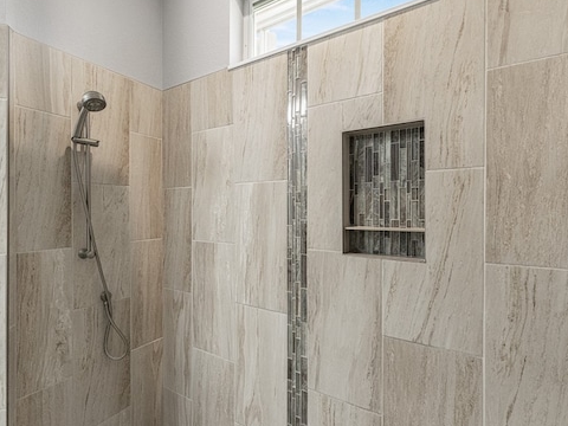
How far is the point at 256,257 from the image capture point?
5.04ft

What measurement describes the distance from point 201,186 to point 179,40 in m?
0.75

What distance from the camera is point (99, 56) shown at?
5.08 feet

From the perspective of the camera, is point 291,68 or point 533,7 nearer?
point 533,7

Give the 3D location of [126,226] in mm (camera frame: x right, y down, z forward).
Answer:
(-741, 63, 1663)

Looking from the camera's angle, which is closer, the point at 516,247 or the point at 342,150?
the point at 516,247

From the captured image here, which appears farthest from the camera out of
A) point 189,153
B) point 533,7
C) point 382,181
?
point 189,153

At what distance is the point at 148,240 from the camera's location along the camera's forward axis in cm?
178

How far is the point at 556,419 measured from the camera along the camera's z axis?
101 centimetres

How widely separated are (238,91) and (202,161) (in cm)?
36

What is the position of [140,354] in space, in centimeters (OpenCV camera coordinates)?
(-70, 69, 174)

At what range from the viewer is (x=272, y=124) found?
4.86 ft

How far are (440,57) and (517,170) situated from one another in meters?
0.40

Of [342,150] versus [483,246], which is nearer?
[483,246]

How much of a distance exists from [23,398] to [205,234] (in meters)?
0.91

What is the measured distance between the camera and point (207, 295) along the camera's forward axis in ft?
5.55

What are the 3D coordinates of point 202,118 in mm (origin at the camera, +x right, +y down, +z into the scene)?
(-385, -443, 1699)

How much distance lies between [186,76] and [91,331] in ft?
4.13

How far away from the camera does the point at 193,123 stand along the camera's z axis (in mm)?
1735

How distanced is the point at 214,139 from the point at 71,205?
667 millimetres

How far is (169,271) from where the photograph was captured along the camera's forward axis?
6.02 feet

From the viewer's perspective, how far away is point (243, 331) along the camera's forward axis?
1.58 m

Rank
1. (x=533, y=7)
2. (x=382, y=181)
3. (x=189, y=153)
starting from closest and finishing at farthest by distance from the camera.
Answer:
(x=533, y=7), (x=382, y=181), (x=189, y=153)
